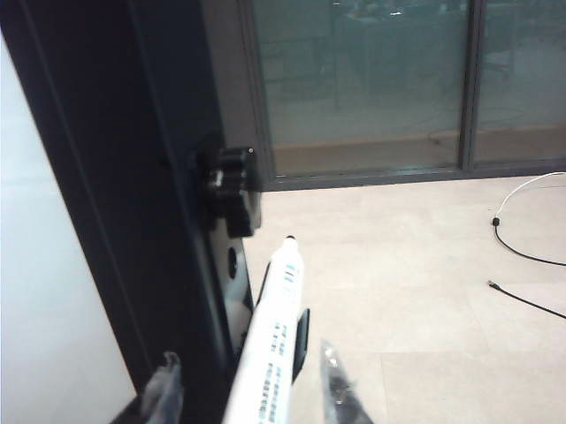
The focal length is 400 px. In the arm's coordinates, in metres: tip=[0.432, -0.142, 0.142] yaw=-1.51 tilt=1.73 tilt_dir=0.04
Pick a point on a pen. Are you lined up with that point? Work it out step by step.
Pen: at (270, 344)
Where the gripper would land if it went straight down: (253, 383)
Error right in the image ≈ 0.003 m
Error up in the image ≈ 0.014 m
Image right, in the arm's axes = (cos(yaw), sin(yaw)) = (cos(-1.51), sin(-1.51)) = (0.061, -0.998)
Image up, in the arm's axes = (-sin(yaw), cos(yaw)) = (0.998, 0.061)
Move = error right * image right + error up * image up = 0.003 * (0.061, -0.998) + 0.014 * (0.998, 0.061) = (0.014, -0.002) m
New position = tip + move = (0.432, -0.142) + (0.014, -0.002) = (0.446, -0.144) m
Distance to move = sqrt(0.014^2 + (-0.002)^2) = 0.014 m
Lined up (within 0.02 m)? 0.014 < 0.02, so yes
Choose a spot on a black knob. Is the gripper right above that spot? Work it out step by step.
Black knob: at (225, 172)
Where the gripper would land if it went straight down: (253, 383)
Error right in the image ≈ 0.000 m
Error up in the image ≈ 0.009 m
Image right, in the arm's axes = (cos(yaw), sin(yaw)) = (cos(-1.51), sin(-1.51)) = (0.061, -0.998)
Image up, in the arm's axes = (-sin(yaw), cos(yaw)) = (0.998, 0.061)
Move = error right * image right + error up * image up = 0.000 * (0.061, -0.998) + 0.009 * (0.998, 0.061) = (0.009, 0.001) m
New position = tip + move = (0.432, -0.142) + (0.009, 0.001) = (0.441, -0.141) m
Distance to move = sqrt(0.009^2 + 0.001^2) = 0.009 m
Lined up (within 0.02 m)? 0.009 < 0.02, so yes
